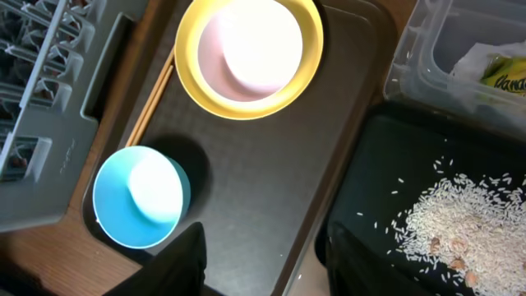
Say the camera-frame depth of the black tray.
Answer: 303 mm.
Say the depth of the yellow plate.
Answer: 339 mm.
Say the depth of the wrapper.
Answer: 243 mm.
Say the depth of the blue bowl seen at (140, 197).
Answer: 361 mm.
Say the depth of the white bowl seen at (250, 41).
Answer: 332 mm.
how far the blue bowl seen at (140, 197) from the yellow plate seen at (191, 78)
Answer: 174 mm.
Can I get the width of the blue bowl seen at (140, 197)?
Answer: 116 mm.
